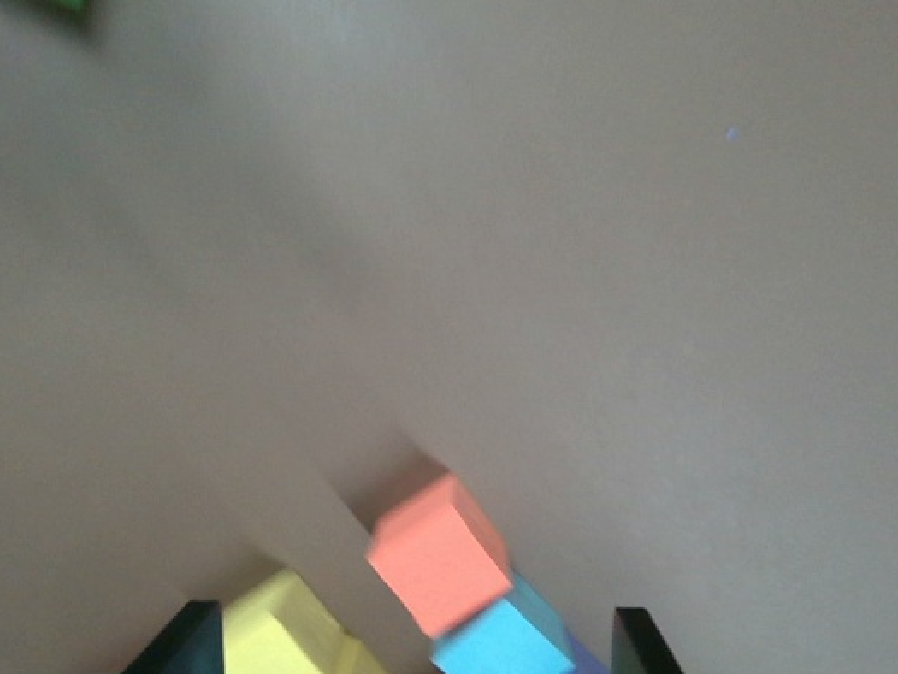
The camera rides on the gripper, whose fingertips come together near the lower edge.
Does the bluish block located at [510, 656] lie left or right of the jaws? right
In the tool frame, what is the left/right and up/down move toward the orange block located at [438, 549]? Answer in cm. 0.2 cm left, 4.5 cm down
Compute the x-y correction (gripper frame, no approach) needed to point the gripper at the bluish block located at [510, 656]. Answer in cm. 3.9 cm right, 11.3 cm down
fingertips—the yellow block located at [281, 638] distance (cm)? around 25.2 cm
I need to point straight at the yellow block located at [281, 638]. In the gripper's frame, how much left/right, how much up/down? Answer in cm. 9.4 cm left, 10.1 cm down
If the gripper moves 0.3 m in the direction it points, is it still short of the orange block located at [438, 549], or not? no
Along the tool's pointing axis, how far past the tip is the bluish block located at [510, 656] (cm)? around 21.5 cm
